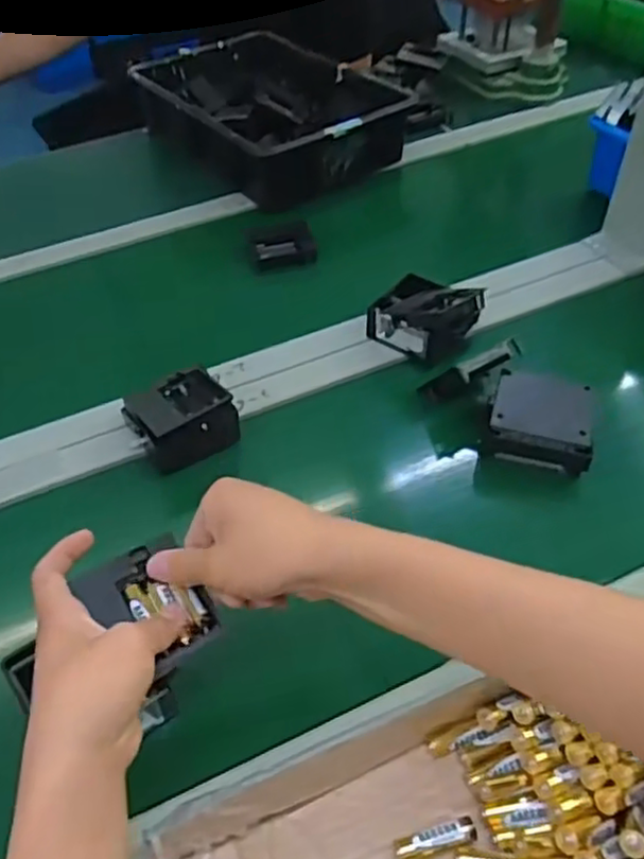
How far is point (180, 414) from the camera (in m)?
0.647
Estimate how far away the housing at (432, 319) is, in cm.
75.3
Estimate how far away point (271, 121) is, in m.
1.072
